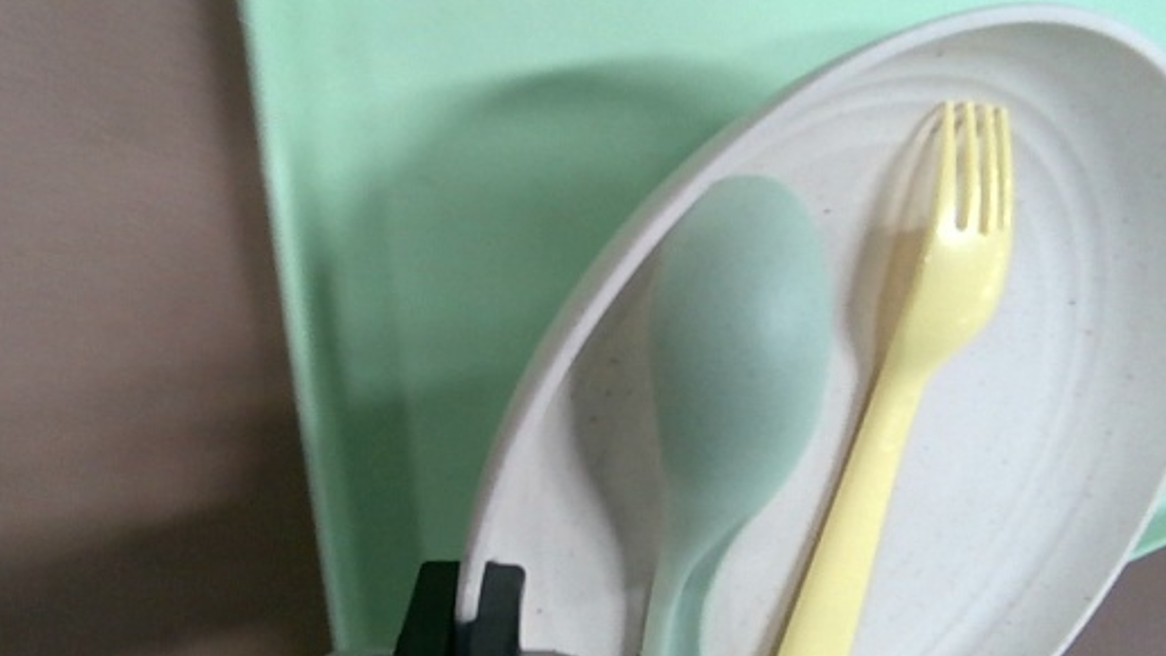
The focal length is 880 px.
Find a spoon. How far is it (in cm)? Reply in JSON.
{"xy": [738, 285], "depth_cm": 14.5}
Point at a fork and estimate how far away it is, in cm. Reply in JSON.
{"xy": [959, 276], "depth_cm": 16.7}
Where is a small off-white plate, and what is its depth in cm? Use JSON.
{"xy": [1049, 431], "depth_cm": 20.7}
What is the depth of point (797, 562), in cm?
19.3
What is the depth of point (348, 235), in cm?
17.4
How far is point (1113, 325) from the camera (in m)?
0.196
